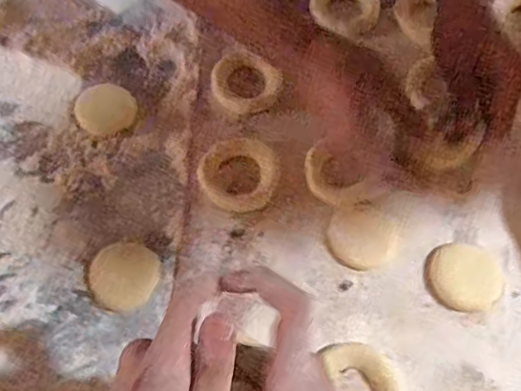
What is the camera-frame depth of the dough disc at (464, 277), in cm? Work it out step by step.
Opposite edges: (425, 277), (504, 277)
Physical span across the view ≈ 7.4 cm
Span in pixels = 504 − 425 = 79 px
Focal length ≈ 540 px
Distance = focal length × physical span / span in pixels = 540 × 7.4 / 79 = 50.6 cm
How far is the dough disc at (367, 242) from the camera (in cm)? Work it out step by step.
Opposite edges: (325, 238), (400, 238)
Physical span across the view ≈ 7.2 cm
Span in pixels = 400 − 325 = 75 px
Distance = focal length × physical span / span in pixels = 540 × 7.2 / 75 = 51.8 cm
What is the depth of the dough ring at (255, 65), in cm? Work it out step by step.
Opposite edges: (210, 81), (282, 81)
Physical span across the view ≈ 7.6 cm
Span in pixels = 282 − 210 = 72 px
Distance = focal length × physical span / span in pixels = 540 × 7.6 / 72 = 57.0 cm
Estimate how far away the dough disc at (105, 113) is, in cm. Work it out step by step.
Opposite edges: (73, 109), (138, 109)
Physical span across the view ≈ 6.8 cm
Span in pixels = 138 − 73 = 65 px
Distance = focal length × physical span / span in pixels = 540 × 6.8 / 65 = 56.5 cm
